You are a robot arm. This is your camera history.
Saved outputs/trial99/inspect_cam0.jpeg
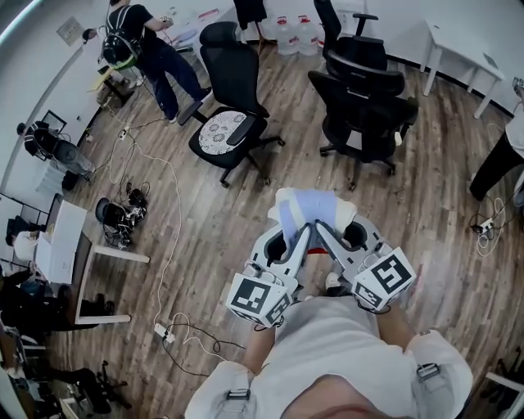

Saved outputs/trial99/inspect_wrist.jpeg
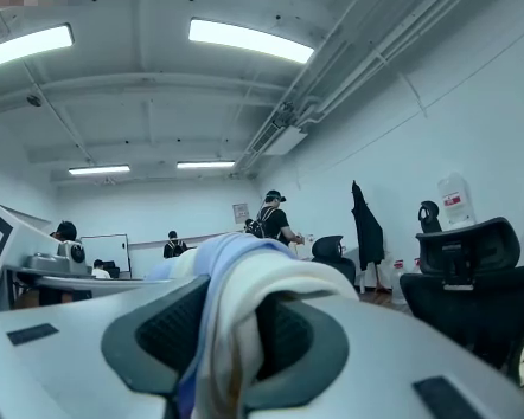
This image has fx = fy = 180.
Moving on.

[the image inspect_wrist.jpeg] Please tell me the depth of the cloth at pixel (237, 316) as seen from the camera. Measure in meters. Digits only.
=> 0.09
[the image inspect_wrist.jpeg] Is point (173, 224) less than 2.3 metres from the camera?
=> No
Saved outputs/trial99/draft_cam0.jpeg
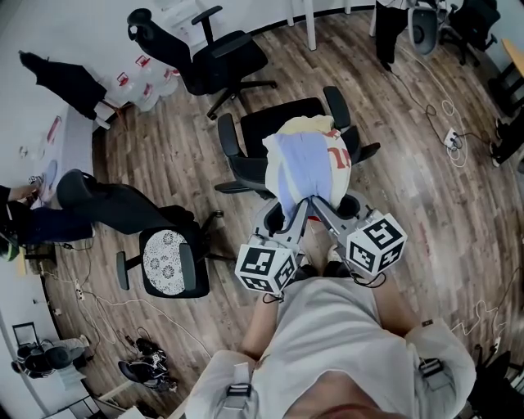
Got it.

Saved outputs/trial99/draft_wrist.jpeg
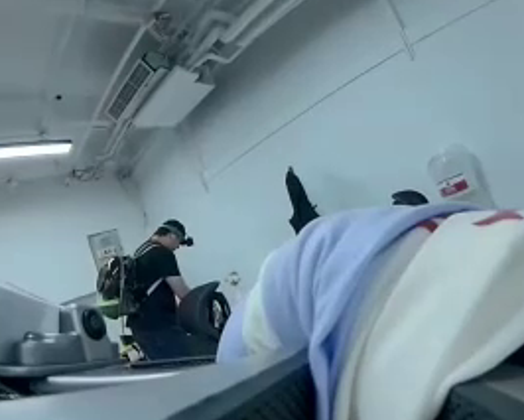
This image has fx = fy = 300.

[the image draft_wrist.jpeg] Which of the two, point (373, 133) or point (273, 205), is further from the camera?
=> point (273, 205)
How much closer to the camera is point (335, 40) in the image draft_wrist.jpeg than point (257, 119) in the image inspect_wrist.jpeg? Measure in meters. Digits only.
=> 1.13
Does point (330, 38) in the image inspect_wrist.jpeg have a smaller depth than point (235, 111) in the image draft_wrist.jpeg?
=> Yes
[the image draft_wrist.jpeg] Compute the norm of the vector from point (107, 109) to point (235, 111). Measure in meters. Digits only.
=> 1.21
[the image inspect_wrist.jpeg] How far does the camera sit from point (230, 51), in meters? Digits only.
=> 1.70
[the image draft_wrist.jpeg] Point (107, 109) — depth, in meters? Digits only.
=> 2.77
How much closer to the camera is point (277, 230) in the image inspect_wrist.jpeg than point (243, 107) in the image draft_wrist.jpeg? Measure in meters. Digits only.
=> 0.78
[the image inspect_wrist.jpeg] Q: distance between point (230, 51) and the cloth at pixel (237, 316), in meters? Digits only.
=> 2.62
